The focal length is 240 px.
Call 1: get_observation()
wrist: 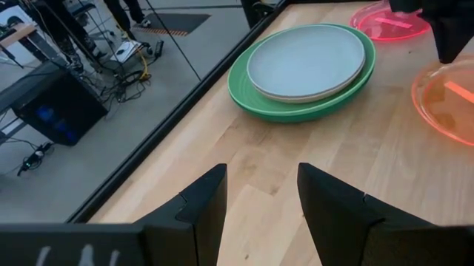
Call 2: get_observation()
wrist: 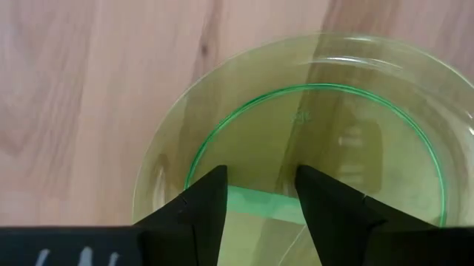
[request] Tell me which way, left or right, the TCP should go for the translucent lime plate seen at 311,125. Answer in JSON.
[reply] {"estimate": "right"}
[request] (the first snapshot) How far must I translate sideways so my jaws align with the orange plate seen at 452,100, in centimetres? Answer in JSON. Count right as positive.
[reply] {"right_cm": 29.4}
